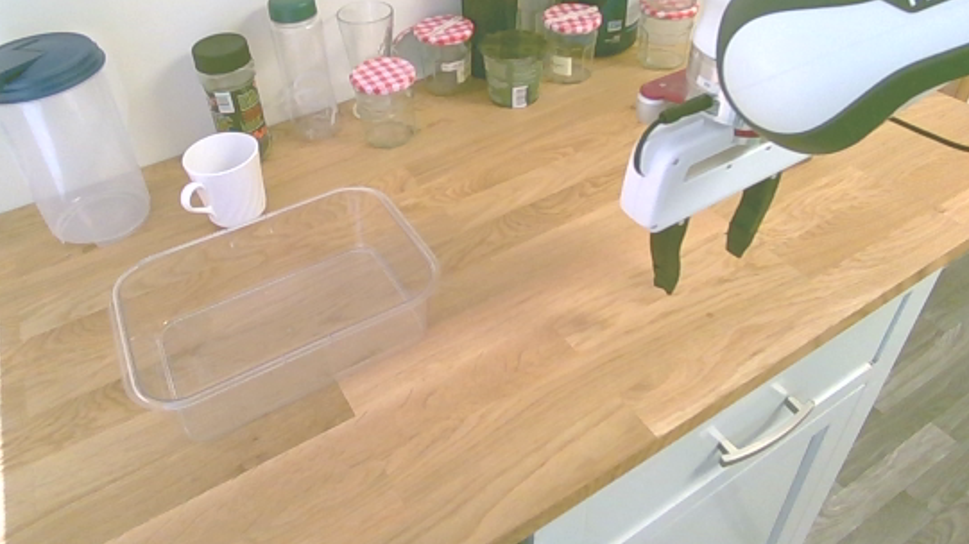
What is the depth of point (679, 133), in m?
0.503
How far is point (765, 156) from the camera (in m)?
0.557
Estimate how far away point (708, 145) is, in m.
0.509
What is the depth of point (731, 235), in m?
0.645
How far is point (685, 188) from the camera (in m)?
0.522
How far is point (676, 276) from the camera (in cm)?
59.5
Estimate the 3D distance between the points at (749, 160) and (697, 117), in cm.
7.2
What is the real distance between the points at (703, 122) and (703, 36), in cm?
6.2
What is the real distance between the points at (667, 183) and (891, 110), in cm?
18.1
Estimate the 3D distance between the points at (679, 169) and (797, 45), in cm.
17.0
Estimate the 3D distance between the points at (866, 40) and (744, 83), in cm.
6.2
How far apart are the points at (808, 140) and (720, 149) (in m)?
0.157
